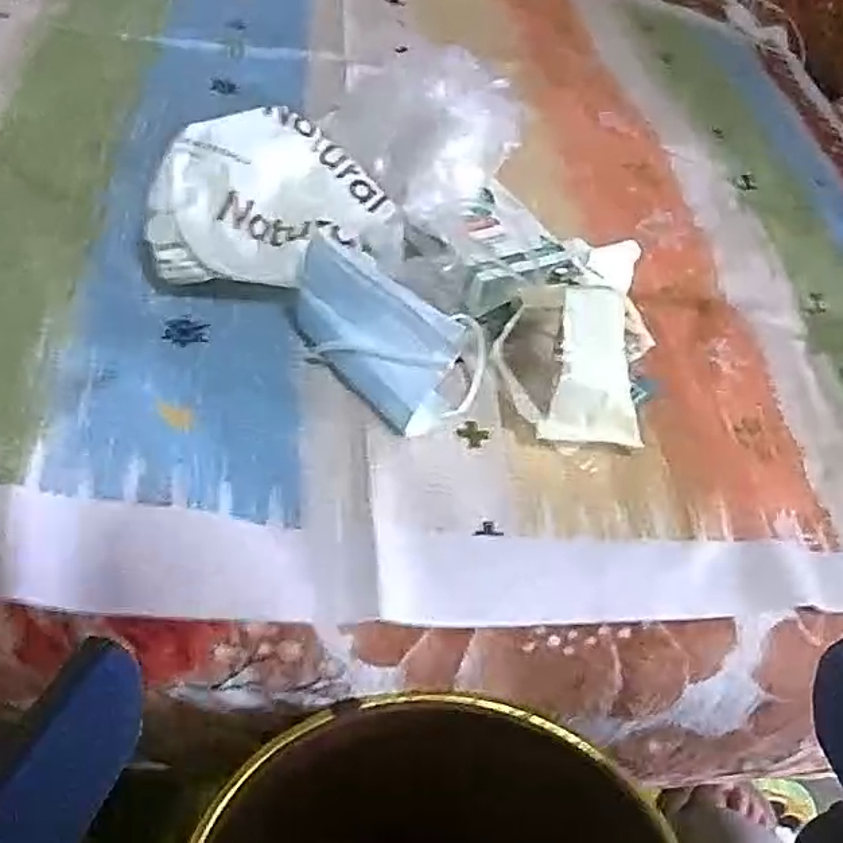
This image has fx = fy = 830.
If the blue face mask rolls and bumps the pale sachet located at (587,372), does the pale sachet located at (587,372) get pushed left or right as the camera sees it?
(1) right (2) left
1
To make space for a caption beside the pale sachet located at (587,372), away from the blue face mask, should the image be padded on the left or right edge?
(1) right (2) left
1
